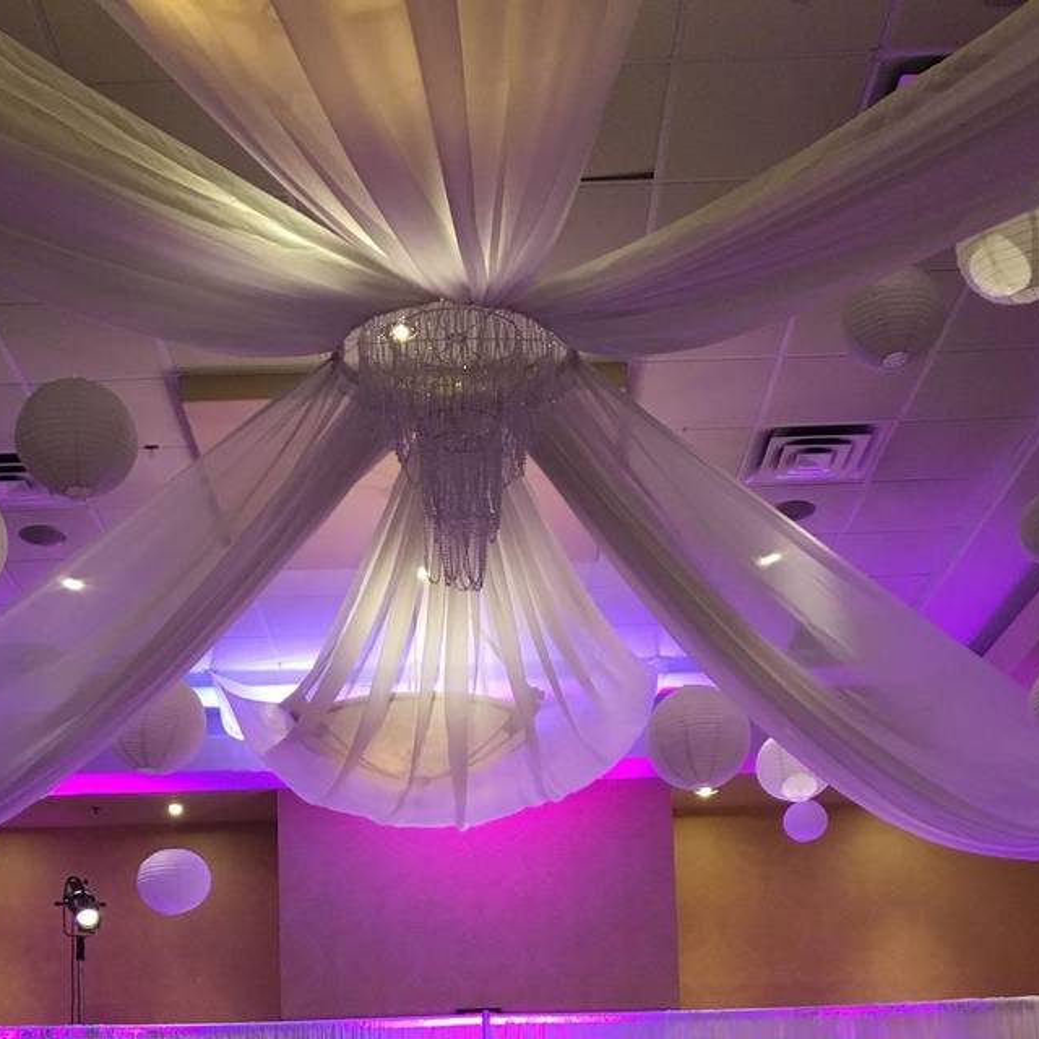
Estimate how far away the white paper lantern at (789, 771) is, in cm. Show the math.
Edge pixels: (759, 748), (816, 797)
Actual span ≈ 30.3 cm
Apparent span = √((816 - 759)² + (797 - 748)²) = 75 px
Focal length ≈ 1920 px
Depth = focal length · actual span / apparent span = 1920 · 30.3 / 75 = 775.7 cm
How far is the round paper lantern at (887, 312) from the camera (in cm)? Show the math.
Edge pixels: (840, 314), (946, 314)
Actual span ≈ 23.1 cm
Apparent span = 946 - 840 = 106 px
Depth = focal length · actual span / apparent span = 1920 · 23.1 / 106 = 418.4 cm
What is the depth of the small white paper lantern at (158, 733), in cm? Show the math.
Edge pixels: (197, 693), (124, 766)
Actual span ≈ 32.3 cm
Apparent span = √((197 - 124)² + (766 - 693)²) = 103 px
Depth = focal length · actual span / apparent span = 1920 · 32.3 / 103 = 602.1 cm
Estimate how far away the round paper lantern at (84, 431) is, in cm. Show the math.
Edge pixels: (13, 438), (138, 438)
Actual span ≈ 25.9 cm
Apparent span = 138 - 13 = 125 px
Depth = focal length · actual span / apparent span = 1920 · 25.9 / 125 = 397.8 cm
